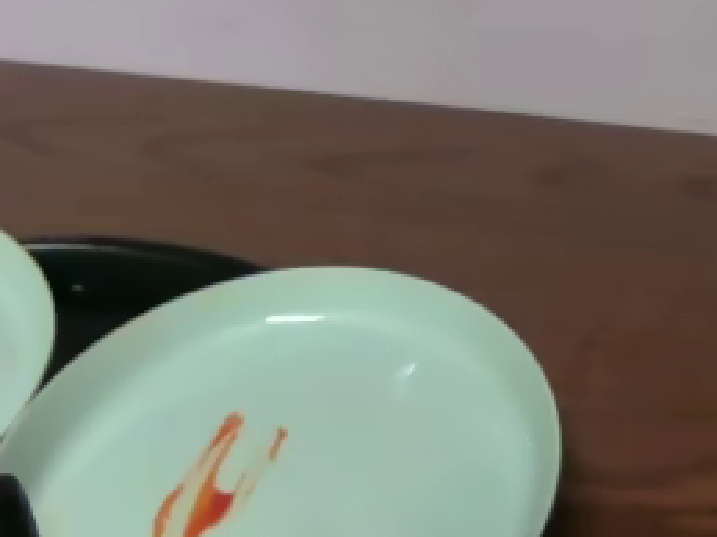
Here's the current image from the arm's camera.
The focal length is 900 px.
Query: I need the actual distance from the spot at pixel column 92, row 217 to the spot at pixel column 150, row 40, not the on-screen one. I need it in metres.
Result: 0.198 m
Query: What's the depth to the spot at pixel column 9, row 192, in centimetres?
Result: 50.0 cm
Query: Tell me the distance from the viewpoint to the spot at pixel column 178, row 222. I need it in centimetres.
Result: 47.4 cm
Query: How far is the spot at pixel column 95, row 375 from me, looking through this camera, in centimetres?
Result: 33.1 cm
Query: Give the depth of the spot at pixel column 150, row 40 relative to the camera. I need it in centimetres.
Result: 62.8 cm
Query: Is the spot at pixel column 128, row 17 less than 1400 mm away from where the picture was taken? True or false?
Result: true
